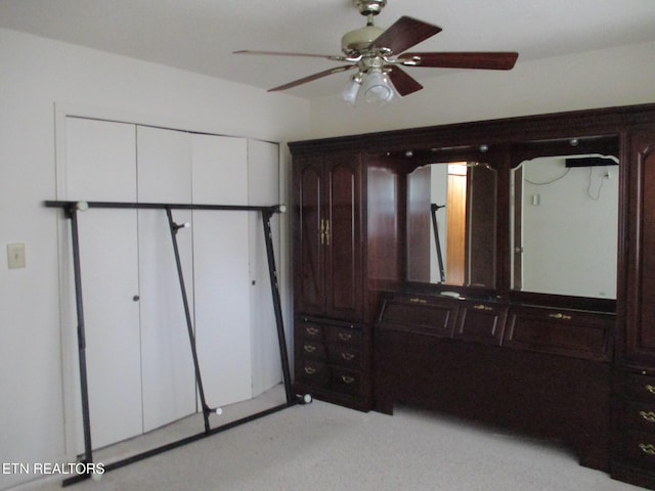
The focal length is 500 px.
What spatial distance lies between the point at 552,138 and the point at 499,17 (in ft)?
2.47

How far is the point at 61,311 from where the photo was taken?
111 inches

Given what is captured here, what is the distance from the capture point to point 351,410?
3.61 meters

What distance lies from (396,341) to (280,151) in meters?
1.78

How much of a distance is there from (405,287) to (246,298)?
122 cm

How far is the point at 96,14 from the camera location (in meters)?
2.42

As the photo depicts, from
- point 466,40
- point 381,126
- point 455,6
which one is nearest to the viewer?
point 455,6

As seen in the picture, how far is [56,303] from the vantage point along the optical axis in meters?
2.80

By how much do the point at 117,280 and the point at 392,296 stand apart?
6.04ft

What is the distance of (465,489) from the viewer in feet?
8.45

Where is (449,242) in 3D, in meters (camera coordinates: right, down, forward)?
(0.88, -0.02, 3.61)

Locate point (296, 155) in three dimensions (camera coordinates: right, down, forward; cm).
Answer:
(-24, -69, 387)

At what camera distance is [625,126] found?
2607mm

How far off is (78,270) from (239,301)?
132 cm

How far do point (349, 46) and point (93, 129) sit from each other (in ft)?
5.66

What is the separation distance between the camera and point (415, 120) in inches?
147

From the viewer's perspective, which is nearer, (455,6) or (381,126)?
(455,6)

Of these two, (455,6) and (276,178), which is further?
(276,178)

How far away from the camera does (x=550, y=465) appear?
2.80 metres

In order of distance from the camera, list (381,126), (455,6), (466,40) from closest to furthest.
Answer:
(455,6) < (466,40) < (381,126)

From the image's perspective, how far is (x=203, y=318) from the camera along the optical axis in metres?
3.58

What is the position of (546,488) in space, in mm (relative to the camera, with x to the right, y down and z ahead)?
(1118, 1244, 2574)

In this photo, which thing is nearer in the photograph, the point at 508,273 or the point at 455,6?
the point at 455,6
